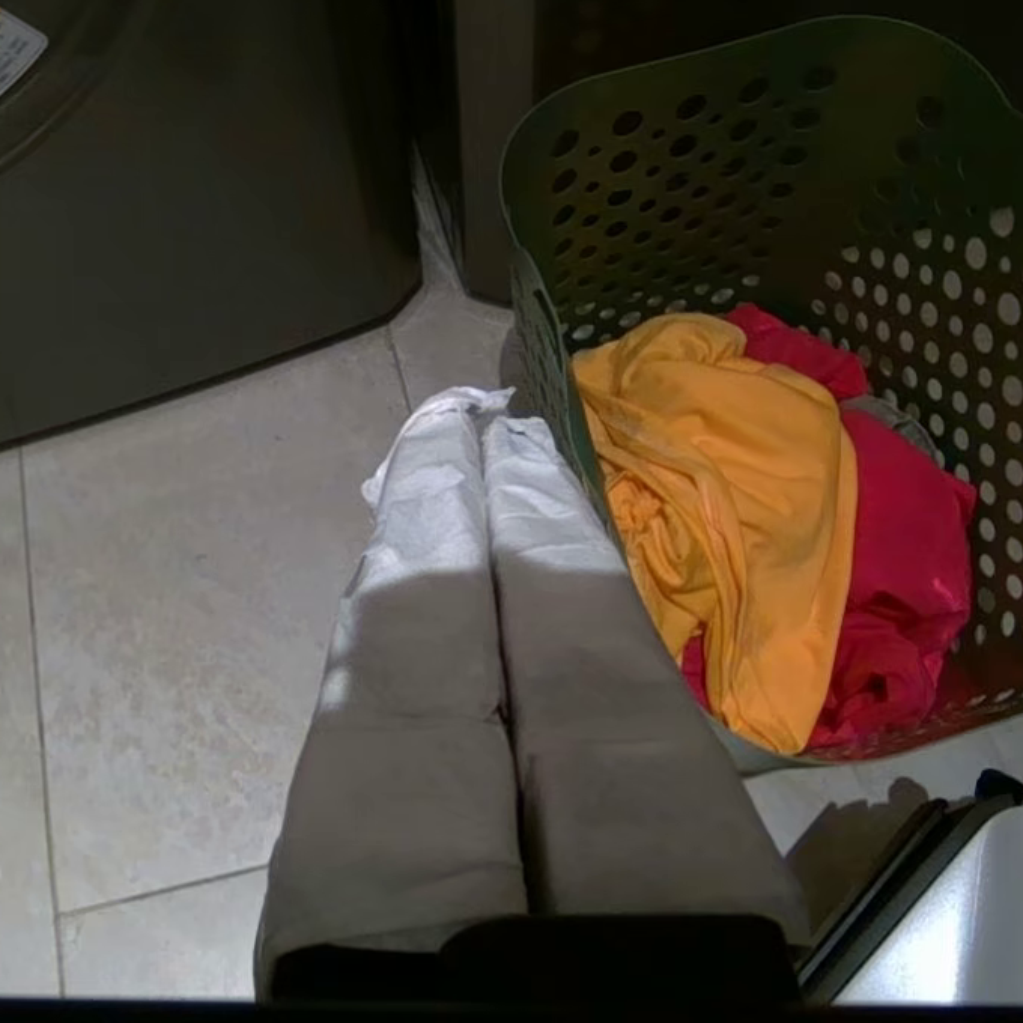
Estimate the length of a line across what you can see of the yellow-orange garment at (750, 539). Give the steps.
Physical size ≈ 27.5 cm
Edge pixels: (678, 316), (812, 726)
Size in pixels = √((812 - 678)² + (726 - 316)²) = 431 px
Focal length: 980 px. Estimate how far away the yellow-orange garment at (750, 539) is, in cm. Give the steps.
Depth = focal length · physical size / size in pixels = 980 · 27.5 / 431 = 62.5 cm
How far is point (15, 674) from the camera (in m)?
0.771
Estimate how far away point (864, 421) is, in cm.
63.3
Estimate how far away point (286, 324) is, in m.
0.804
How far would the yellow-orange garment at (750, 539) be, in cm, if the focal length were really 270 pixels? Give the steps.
Depth = focal length · physical size / size in pixels = 270 · 27.5 / 431 = 17.2 cm
